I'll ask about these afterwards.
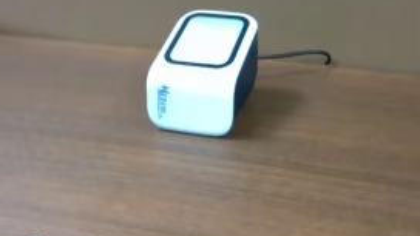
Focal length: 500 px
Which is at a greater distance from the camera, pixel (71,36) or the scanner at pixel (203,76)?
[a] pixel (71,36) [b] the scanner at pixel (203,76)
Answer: [a] pixel (71,36)
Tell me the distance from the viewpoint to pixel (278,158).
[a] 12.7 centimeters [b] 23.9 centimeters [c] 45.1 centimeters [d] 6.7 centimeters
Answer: [c] 45.1 centimeters
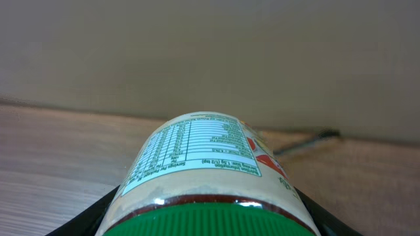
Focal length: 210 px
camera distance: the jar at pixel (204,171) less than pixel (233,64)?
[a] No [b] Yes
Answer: [b] Yes
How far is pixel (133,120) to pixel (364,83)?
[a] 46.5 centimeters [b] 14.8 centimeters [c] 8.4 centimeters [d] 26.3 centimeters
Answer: [d] 26.3 centimeters
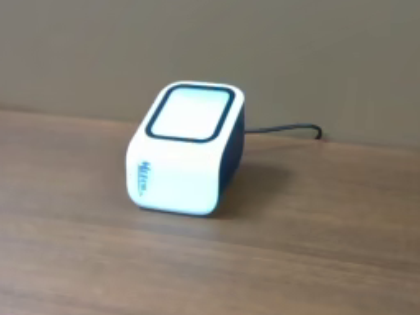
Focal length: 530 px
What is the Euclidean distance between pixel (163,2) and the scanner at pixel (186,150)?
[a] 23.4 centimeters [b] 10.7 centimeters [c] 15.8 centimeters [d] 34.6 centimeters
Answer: [a] 23.4 centimeters
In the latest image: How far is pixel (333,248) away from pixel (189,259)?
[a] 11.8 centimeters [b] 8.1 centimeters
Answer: [a] 11.8 centimeters
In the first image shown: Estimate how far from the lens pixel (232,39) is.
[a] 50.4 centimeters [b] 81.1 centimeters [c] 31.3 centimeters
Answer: [a] 50.4 centimeters
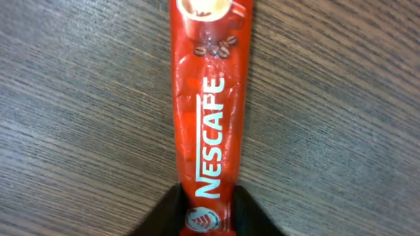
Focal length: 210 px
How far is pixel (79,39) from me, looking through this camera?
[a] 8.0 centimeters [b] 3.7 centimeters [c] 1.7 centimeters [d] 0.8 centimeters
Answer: [a] 8.0 centimeters
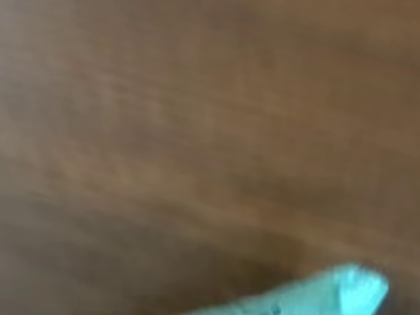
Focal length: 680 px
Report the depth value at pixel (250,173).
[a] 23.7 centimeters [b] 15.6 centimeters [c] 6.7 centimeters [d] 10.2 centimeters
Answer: [b] 15.6 centimeters
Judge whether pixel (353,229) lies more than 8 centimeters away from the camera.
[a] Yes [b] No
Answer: [a] Yes
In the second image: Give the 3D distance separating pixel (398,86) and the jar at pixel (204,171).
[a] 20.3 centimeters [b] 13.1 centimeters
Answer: [a] 20.3 centimeters
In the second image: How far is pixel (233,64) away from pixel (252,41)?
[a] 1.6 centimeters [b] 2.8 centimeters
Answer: [b] 2.8 centimeters
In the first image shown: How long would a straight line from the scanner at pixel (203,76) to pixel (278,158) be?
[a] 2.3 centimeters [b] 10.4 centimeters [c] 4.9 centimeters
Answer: [b] 10.4 centimeters
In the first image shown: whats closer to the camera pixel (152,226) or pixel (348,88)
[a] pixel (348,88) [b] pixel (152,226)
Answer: [b] pixel (152,226)
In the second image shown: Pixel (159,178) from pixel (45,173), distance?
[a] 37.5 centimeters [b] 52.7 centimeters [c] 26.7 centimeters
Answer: [c] 26.7 centimeters
